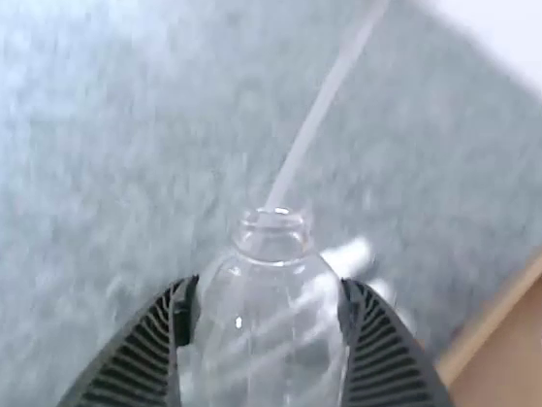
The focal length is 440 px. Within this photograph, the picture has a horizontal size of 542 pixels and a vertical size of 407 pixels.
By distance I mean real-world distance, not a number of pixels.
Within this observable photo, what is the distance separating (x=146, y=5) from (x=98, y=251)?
235 millimetres

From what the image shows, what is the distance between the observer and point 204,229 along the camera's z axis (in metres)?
0.259

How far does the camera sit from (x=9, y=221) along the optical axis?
24.8 cm

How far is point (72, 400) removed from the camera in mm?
81

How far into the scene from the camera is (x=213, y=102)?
1.054ft

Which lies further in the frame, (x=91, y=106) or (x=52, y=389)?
(x=91, y=106)

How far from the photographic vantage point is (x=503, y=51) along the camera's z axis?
397mm

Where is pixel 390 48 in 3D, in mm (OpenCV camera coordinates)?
(105, -136, 385)

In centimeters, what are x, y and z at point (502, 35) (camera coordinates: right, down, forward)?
(21.0, -15.2, 39.4)

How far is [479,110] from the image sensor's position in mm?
356

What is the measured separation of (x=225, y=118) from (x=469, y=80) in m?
0.219

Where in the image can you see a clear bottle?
(270, 312)

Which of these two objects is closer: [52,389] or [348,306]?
[348,306]

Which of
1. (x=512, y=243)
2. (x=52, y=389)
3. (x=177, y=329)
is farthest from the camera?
(x=512, y=243)

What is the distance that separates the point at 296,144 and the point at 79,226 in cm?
14.8

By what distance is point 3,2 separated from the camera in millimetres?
355

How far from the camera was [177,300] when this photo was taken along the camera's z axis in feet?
0.380

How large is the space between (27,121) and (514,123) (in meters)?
0.361
